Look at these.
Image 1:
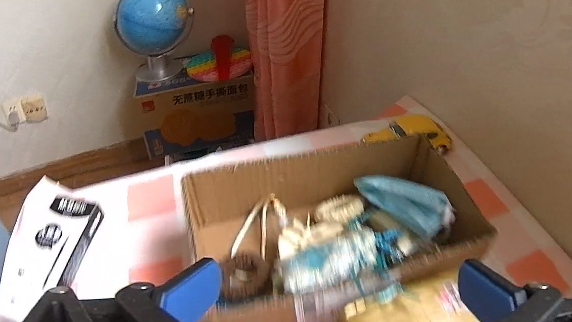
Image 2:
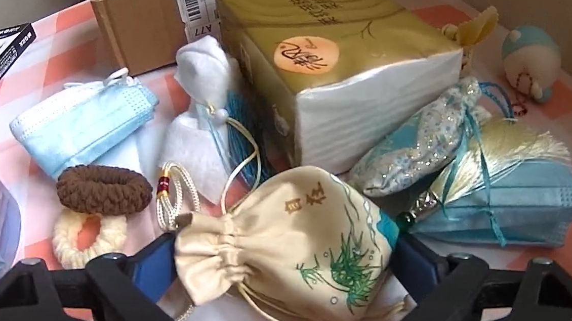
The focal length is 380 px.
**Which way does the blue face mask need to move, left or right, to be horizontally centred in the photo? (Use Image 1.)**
Left.

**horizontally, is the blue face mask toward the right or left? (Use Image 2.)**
Left.

